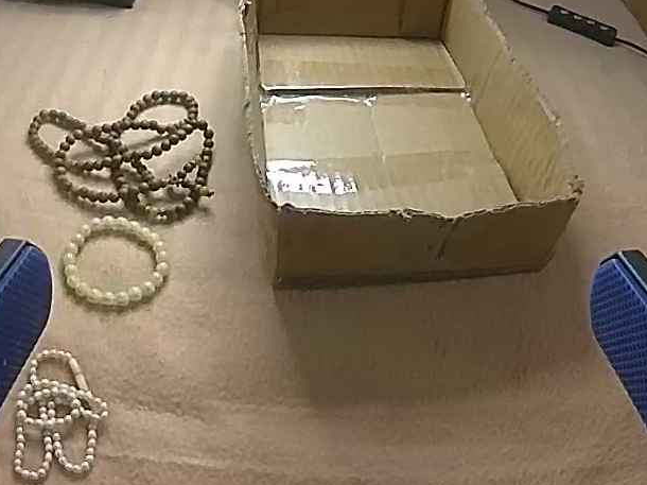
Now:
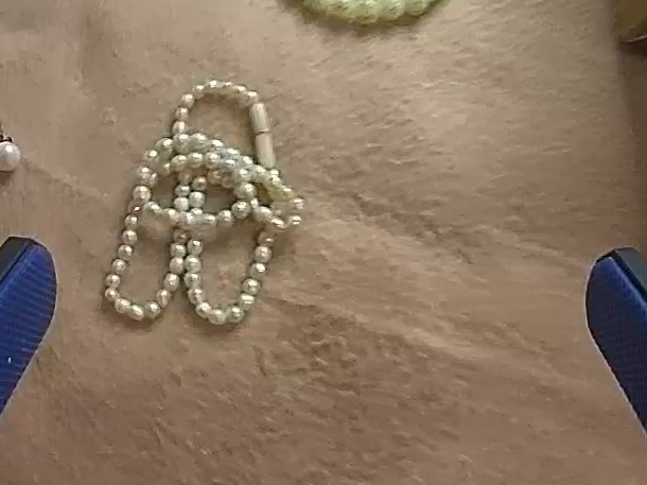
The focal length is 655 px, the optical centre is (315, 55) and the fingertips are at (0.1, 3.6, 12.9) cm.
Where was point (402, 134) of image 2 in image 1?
[153, 361]
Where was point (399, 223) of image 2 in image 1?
[160, 407]
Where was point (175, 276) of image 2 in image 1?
[49, 454]
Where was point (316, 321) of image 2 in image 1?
[128, 463]
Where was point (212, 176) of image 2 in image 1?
[57, 399]
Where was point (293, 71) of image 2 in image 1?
[87, 339]
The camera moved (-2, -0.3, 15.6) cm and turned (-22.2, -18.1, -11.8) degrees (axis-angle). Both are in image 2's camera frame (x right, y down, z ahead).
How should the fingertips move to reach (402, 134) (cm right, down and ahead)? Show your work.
Match in image 1: (153, 361)
Lens distortion: too large to triangulate
Depth ≈ 17.6 cm
Right of the camera = (x - centre x) × depth / focal length = (402 - 315) × 17.6 / 655 = 2.3 cm
Down from the camera = (y - centre y) × depth / focal length = (134 - 55) × 17.6 / 655 = 2.1 cm
Offset = (right, down, depth) - fingertips = (2.3, 2.1, 17.6) - (0.1, 3.6, 12.9) = (2.2, -1.5, 4.7) cm
Would closing now pinch that exact spot? no
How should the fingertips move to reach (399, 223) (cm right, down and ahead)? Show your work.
Match in image 1: (160, 407)
Lens distortion: too large to triangulate
Depth ≈ 16.3 cm
Right of the camera = (x - centre x) × depth / focal length = (399 - 315) × 16.3 / 655 = 2.1 cm
Down from the camera = (y - centre y) × depth / focal length = (223 - 55) × 16.3 / 655 = 4.2 cm
Offset = (right, down, depth) - fingertips = (2.1, 4.2, 16.3) - (0.1, 3.6, 12.9) = (2.0, 0.6, 3.4) cm
Would closing now pinch that exact spot? no
